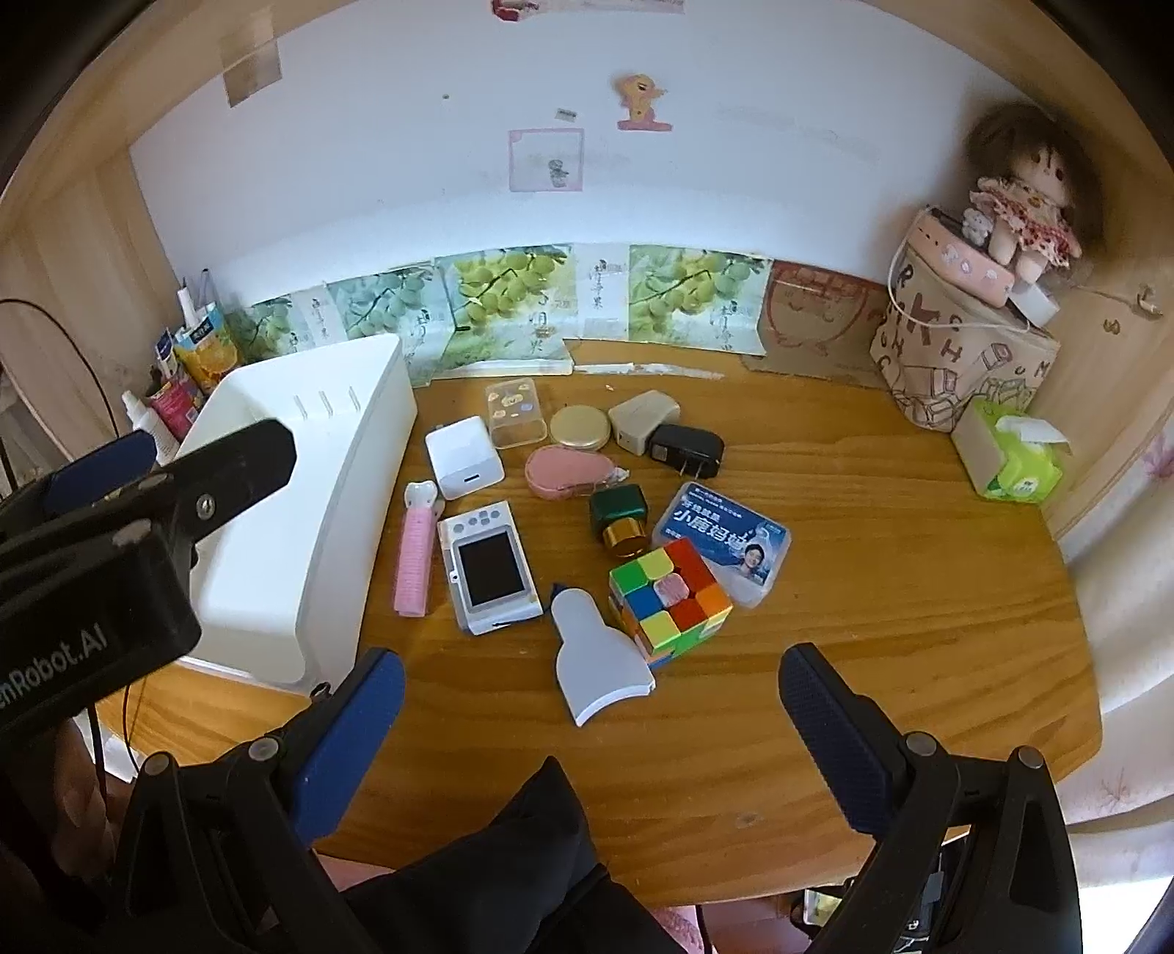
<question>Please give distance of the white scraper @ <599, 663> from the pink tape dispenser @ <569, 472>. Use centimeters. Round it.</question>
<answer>16 cm</answer>
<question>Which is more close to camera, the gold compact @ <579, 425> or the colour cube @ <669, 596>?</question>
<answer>the colour cube</answer>
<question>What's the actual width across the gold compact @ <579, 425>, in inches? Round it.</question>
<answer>2 in</answer>
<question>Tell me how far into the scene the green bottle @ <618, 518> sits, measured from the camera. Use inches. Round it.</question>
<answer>12 in</answer>
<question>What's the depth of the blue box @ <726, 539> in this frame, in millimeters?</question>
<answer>300 mm</answer>
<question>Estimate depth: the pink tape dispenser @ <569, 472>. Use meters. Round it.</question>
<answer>0.36 m</answer>
